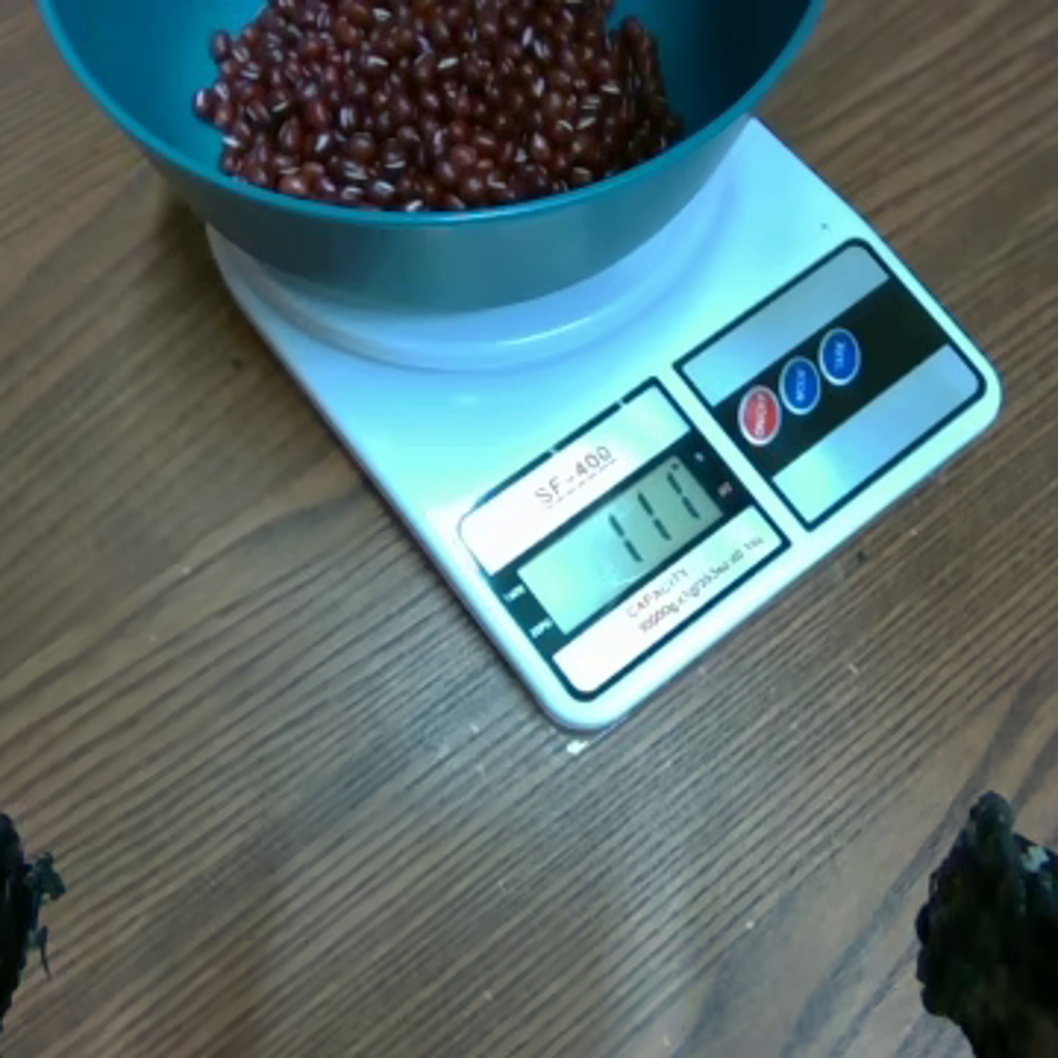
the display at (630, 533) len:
5.0 cm
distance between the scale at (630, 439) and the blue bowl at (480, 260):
7.4 cm
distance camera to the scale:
24.4 cm
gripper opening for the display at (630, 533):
2.0 cm
